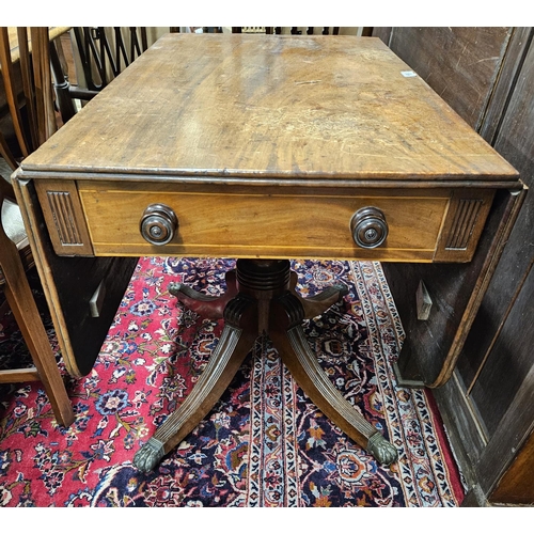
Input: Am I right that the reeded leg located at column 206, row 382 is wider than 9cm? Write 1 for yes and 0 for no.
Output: 0
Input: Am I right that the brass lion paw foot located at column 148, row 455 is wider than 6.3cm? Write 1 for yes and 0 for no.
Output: 0
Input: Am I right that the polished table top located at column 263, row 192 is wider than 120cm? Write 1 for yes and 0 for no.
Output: 0
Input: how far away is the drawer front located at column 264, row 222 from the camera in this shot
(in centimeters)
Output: 85.2
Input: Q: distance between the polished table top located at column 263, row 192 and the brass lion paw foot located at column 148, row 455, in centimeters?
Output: 52.2
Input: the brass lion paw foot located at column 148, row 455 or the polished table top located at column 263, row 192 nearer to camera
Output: polished table top
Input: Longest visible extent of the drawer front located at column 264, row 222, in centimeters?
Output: 52.4
